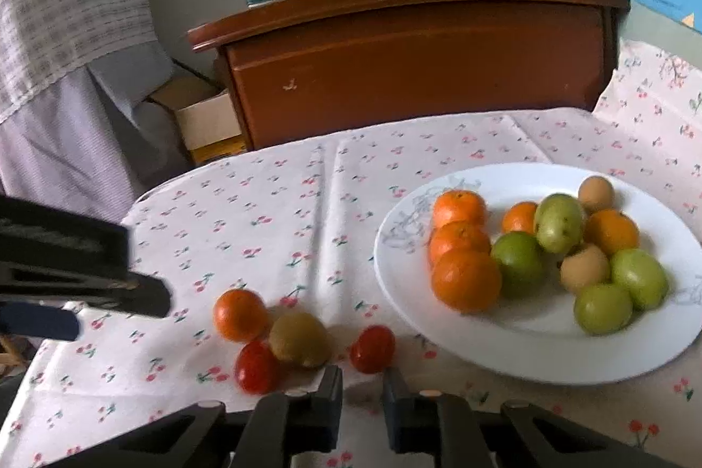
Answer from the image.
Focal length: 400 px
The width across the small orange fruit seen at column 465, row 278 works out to 3 cm.
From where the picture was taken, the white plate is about 16 cm away.
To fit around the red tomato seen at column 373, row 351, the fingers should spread 2 cm.
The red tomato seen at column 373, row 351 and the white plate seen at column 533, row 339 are 7 cm apart.
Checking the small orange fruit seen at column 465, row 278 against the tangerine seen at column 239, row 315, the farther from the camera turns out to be the tangerine.
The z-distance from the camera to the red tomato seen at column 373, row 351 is 17 cm.
